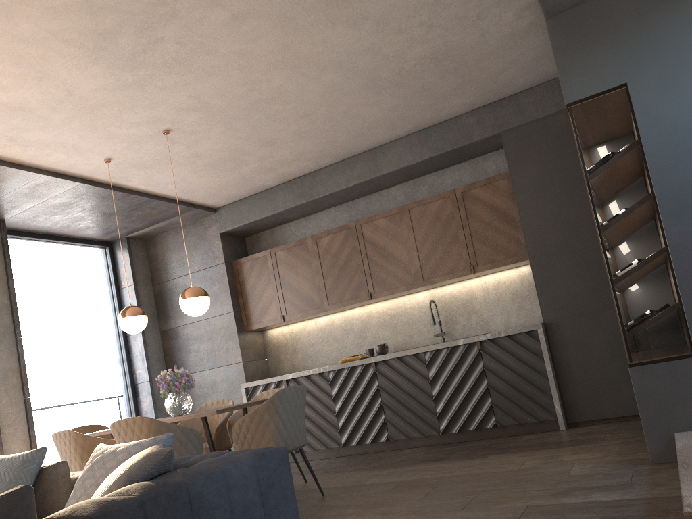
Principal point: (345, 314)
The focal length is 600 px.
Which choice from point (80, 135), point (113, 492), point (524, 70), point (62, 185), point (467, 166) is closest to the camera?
point (113, 492)

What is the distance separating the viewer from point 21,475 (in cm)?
301

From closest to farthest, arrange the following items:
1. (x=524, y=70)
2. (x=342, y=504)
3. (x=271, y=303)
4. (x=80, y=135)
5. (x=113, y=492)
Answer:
(x=113, y=492)
(x=342, y=504)
(x=80, y=135)
(x=524, y=70)
(x=271, y=303)

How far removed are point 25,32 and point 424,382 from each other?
4208 mm

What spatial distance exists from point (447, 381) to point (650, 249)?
2599 mm

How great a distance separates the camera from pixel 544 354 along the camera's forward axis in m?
5.25

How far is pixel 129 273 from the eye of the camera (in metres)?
7.32

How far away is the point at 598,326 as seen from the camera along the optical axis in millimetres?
5129

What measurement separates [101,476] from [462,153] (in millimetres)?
4556

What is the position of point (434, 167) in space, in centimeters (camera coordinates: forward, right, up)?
(618, 92, 152)

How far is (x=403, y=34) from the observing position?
4114 mm

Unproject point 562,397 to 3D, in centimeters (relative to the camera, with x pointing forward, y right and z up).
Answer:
(527, 191, -74)

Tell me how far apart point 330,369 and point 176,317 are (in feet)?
7.64

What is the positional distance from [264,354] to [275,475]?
4.77 m

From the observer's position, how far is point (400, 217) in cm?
615

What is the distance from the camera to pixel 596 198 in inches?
140

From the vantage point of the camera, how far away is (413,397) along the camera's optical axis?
19.2ft

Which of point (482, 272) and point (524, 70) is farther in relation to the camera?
point (482, 272)

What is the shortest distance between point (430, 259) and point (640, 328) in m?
2.77

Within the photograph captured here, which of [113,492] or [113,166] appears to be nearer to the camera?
[113,492]

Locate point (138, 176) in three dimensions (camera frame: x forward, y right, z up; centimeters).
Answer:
(567, -198, 131)

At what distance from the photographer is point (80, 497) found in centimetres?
275

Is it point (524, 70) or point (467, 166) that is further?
point (467, 166)
